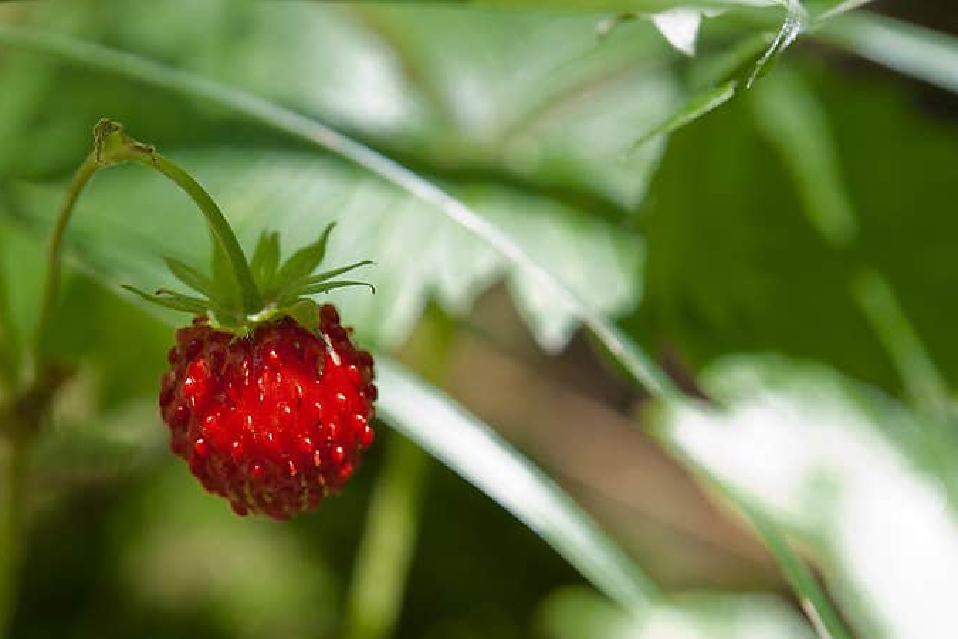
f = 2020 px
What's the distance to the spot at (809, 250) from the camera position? 15.2 cm.
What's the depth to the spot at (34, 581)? 18.1 cm.
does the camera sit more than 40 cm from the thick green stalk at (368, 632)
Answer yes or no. No.
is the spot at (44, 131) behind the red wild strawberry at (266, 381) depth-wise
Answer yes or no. Yes.
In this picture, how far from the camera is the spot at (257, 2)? 15.9 cm.
